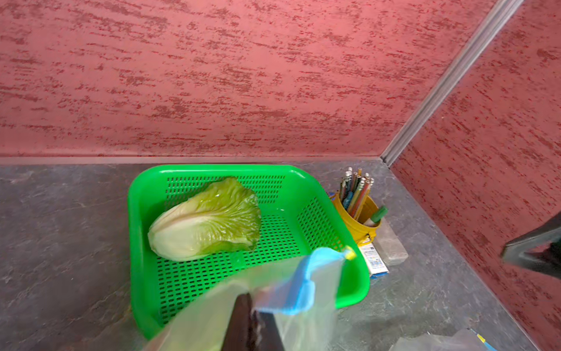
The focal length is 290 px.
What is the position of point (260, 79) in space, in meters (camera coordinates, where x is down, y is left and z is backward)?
(-0.193, 0.044, -0.607)

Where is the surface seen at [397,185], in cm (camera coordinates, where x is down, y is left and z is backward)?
(2.3, -35.4, -94.6)

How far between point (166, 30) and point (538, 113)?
857 mm

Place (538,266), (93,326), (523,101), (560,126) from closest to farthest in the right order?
(538,266) → (93,326) → (560,126) → (523,101)

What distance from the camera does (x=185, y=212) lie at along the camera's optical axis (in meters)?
0.463

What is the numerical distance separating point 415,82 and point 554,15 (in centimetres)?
30.5

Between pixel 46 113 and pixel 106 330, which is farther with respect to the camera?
pixel 46 113

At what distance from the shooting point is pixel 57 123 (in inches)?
19.30

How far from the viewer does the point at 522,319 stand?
2.678 ft

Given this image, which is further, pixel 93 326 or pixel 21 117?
pixel 21 117

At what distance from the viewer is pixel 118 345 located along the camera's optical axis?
15.27 inches

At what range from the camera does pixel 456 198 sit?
0.914 metres

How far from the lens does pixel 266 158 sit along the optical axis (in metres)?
0.787

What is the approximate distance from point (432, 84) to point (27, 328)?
1.032 m

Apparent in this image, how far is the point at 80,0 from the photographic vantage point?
0.371m

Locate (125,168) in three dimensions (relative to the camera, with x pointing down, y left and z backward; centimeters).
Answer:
(-1.3, 31.5, -56.4)

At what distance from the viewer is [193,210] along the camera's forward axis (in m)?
0.468

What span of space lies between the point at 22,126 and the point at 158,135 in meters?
0.234

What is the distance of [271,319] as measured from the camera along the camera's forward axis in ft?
0.281

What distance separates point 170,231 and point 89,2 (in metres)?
0.337

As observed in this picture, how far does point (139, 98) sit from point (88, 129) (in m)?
0.116

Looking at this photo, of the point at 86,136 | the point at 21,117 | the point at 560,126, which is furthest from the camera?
the point at 560,126

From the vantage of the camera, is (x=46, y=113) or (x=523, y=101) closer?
(x=46, y=113)
